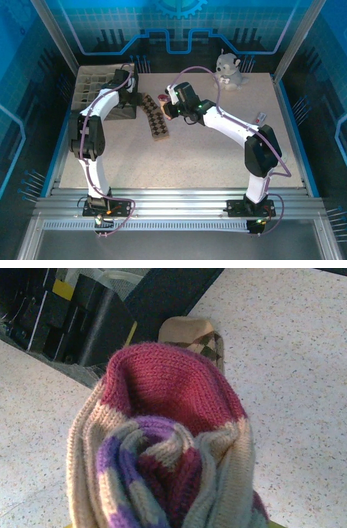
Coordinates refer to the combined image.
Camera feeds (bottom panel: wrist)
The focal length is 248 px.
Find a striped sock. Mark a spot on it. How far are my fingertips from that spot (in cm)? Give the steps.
Where the fingertips would meet: pixel (173, 513), depth ≈ 9.3 cm
Striped sock: pixel (163, 457), depth ≈ 7.2 cm
Ahead = object depth - fingertip depth = 7.2 - 9.3 = -2.1 cm
Right of the fingertips ≈ -0.3 cm
Down from the fingertips ≈ -2.4 cm
Straight-line distance = √(ahead² + right² + down²) = √((-2.1)² + (-0.3)² + (-2.4)²) = 3.2 cm
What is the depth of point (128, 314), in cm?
19.3
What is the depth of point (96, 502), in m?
0.061
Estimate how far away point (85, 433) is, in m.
0.070
